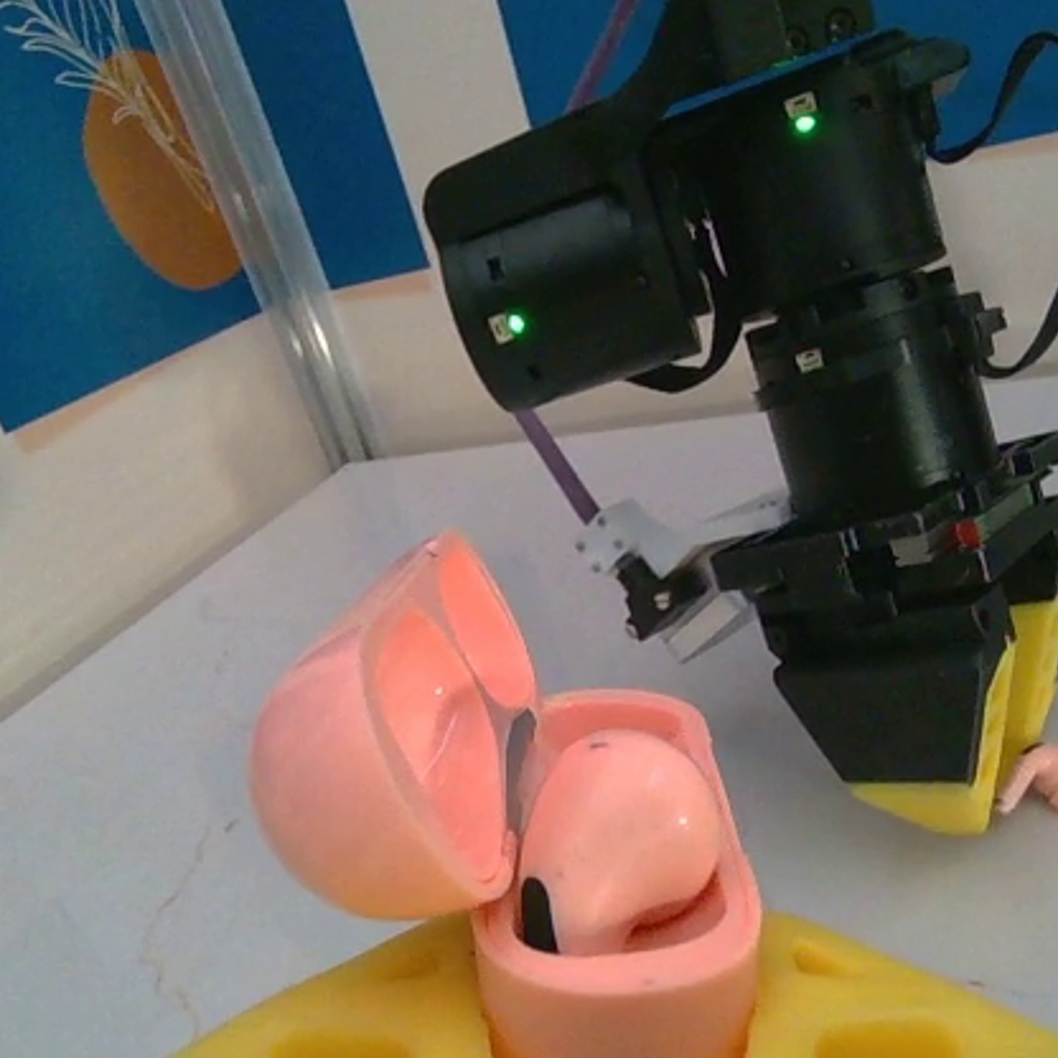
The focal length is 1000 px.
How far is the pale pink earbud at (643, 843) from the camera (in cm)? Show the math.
Actual size ≈ 1.5 cm
Edge pixels: (522, 843), (721, 843)
Size in pixels = 721 - 522 = 199 px
Depth = focal length * actual size / size in pixels = 1000 * 1.5 / 199 = 7.5 cm
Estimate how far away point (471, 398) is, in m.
0.804
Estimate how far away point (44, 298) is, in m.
0.616
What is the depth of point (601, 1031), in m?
0.065
